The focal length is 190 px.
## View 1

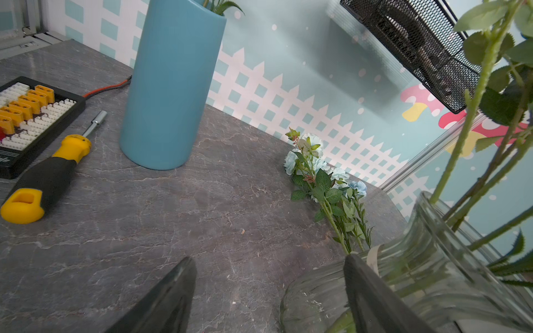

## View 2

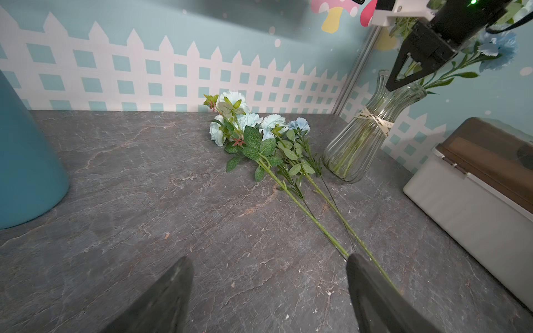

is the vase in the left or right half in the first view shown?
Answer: left
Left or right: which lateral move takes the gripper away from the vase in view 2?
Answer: left
